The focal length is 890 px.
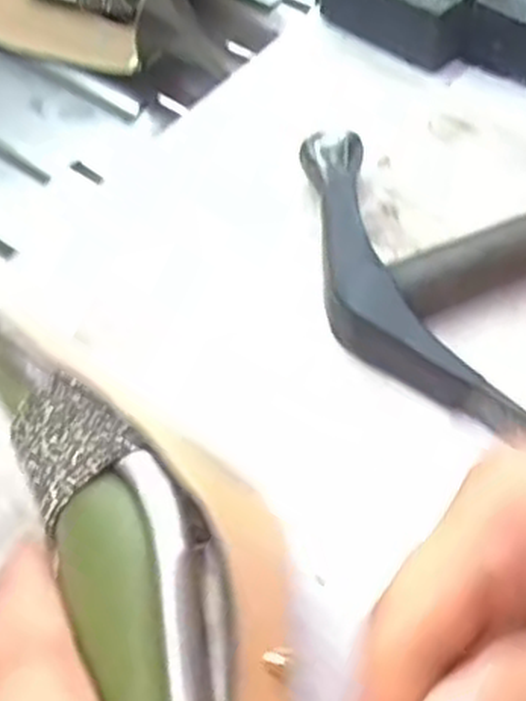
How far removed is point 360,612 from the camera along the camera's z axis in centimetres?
28.7

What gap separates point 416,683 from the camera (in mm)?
213

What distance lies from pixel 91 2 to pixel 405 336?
0.351 metres

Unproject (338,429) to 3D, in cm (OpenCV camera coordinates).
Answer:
(2.8, 2.8, 32.7)

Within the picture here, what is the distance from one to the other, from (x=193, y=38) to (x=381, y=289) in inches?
9.36

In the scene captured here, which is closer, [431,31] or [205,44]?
[431,31]

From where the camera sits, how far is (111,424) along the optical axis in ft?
0.701

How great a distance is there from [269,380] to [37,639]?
0.169 meters

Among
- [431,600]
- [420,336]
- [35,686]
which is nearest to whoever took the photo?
[35,686]

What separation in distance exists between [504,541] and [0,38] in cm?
47.2

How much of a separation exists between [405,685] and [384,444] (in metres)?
0.116

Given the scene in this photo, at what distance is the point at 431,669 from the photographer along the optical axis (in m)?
0.213

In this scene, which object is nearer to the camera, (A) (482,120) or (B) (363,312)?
(B) (363,312)

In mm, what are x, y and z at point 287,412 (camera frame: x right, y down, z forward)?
(9, 23, 338)

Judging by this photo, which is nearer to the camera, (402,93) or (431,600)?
(431,600)

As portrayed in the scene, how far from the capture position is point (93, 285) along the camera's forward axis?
0.424 m

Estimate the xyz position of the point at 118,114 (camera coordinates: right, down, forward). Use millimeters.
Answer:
(-84, -138, 509)

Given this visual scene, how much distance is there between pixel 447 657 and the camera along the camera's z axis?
21.3 centimetres

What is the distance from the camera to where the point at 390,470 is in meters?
0.314

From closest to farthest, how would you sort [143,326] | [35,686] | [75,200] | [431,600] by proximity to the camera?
[35,686] → [431,600] → [143,326] → [75,200]

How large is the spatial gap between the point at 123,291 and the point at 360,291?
0.457 feet

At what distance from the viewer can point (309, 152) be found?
1.210ft

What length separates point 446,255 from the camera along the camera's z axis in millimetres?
337
